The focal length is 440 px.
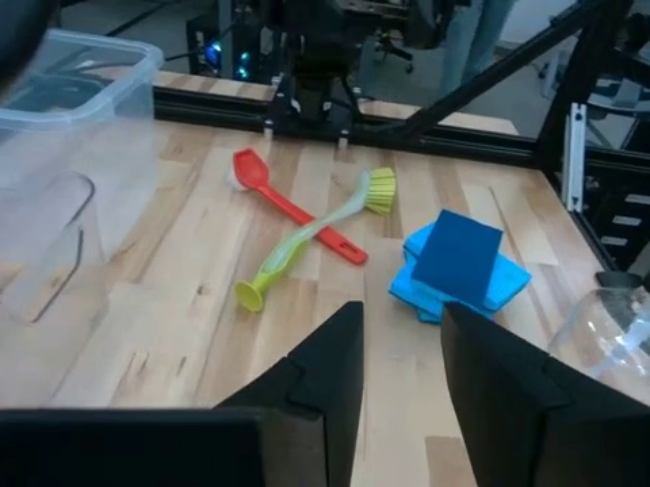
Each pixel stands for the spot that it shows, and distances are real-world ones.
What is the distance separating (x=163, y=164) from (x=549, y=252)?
1.543 ft

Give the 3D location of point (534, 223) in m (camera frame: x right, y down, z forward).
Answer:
(0.261, -0.025, 0.524)

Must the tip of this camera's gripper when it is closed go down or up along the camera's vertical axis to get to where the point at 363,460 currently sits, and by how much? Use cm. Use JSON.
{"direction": "down", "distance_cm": 12.3}

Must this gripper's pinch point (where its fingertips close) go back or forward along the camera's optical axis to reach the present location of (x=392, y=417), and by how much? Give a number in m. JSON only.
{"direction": "forward", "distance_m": 0.202}

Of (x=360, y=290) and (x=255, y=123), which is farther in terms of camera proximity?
(x=255, y=123)

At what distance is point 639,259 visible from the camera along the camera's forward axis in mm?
713

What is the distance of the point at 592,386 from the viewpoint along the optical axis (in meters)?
0.061

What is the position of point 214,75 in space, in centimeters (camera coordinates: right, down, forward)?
(-57.0, -88.1, 235.4)

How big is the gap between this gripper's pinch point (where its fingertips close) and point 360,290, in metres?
0.302

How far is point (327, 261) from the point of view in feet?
1.431

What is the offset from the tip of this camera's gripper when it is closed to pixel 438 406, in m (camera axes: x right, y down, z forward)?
(0.064, 0.101, 0.210)

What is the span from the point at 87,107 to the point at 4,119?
0.157 feet

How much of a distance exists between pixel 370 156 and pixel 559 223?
26.8cm

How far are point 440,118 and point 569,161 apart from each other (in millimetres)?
185

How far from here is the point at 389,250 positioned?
45.7cm

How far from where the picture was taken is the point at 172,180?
0.527 metres

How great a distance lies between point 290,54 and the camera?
58.3 centimetres

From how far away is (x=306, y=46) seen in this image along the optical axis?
1.867 ft

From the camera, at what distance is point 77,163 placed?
0.333 meters

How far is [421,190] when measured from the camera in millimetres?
561

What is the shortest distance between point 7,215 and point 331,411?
401 mm

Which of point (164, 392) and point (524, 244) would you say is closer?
point (164, 392)

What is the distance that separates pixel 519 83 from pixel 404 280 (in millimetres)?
3637

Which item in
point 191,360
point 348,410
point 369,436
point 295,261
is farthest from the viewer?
point 295,261

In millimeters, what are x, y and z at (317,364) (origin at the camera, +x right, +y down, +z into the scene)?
(-1, 20, 71)

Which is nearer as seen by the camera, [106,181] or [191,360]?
[191,360]

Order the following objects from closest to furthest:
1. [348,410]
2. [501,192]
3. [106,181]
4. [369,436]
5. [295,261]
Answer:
[348,410] → [369,436] → [106,181] → [295,261] → [501,192]
